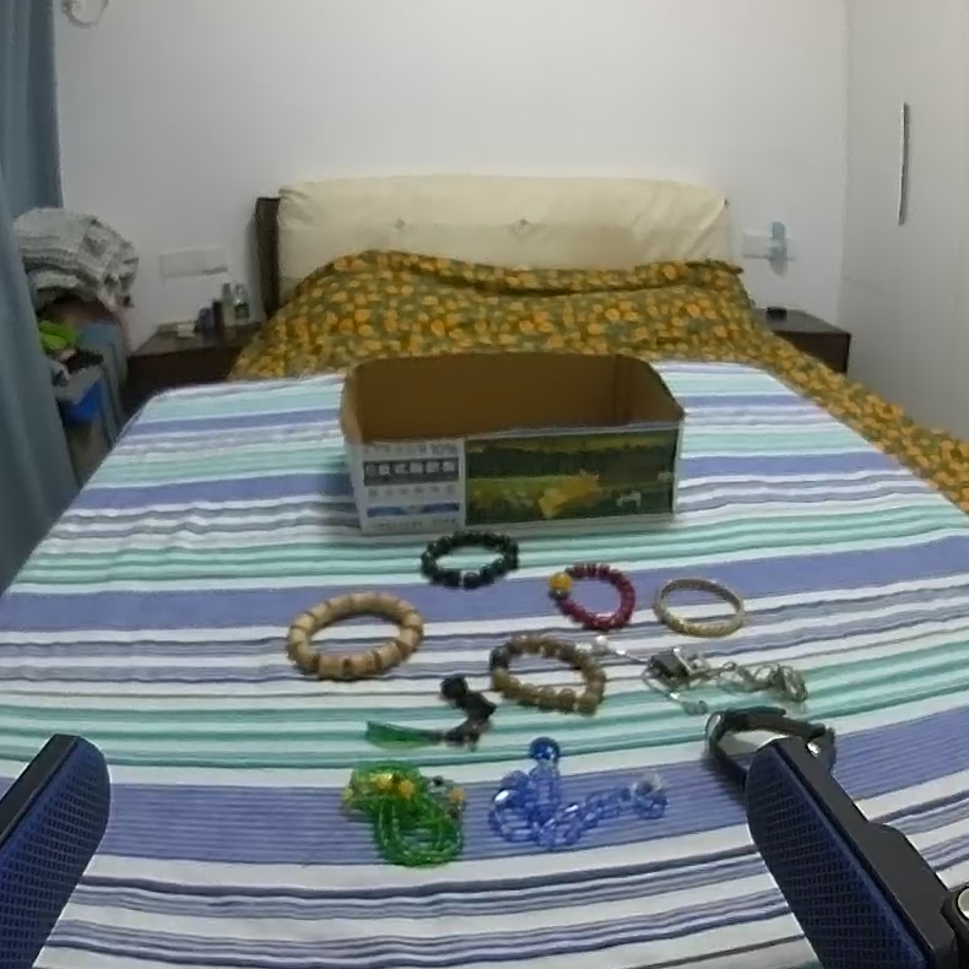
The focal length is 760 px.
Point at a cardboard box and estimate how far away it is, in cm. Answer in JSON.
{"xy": [482, 437], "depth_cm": 59.3}
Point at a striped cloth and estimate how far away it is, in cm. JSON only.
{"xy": [237, 946], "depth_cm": 28.7}
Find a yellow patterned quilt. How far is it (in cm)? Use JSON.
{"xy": [373, 303], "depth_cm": 232.1}
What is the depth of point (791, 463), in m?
0.72
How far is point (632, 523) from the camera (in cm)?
62.4
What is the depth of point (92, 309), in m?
2.41
